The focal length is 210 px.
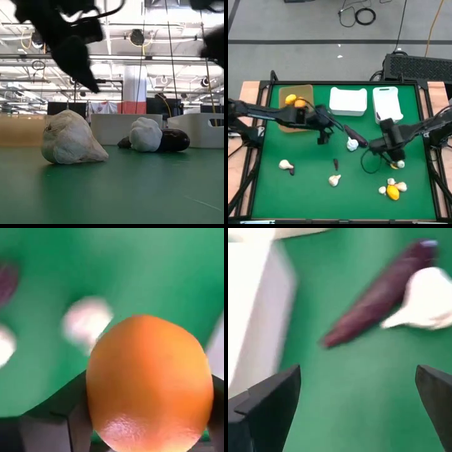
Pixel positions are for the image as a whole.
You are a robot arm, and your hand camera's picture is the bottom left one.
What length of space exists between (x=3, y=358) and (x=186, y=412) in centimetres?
16.4

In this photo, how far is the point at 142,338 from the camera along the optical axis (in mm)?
75

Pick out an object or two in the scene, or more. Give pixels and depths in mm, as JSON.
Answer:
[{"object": "round orange fruit", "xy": [148, 385], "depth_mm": 69}]

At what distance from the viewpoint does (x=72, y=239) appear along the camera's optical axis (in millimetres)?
158

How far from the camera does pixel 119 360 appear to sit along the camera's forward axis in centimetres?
7.4

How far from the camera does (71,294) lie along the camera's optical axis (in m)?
0.178

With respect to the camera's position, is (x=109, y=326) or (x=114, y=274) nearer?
(x=114, y=274)

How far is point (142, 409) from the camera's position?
2.72 inches

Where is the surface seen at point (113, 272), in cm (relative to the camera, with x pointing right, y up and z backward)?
(0.1, 5.6, -17.5)

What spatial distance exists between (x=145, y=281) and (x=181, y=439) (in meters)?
0.142

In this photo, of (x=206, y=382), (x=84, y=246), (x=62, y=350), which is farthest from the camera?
(x=62, y=350)

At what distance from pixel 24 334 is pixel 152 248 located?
0.131 m

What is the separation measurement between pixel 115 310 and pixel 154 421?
13.5cm

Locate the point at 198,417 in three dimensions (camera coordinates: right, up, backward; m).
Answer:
(0.031, -0.028, -0.073)

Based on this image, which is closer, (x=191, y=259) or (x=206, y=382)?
(x=206, y=382)

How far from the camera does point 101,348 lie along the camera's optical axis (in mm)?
82

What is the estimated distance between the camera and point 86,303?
18.3 centimetres

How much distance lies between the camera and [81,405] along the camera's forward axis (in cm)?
7.3
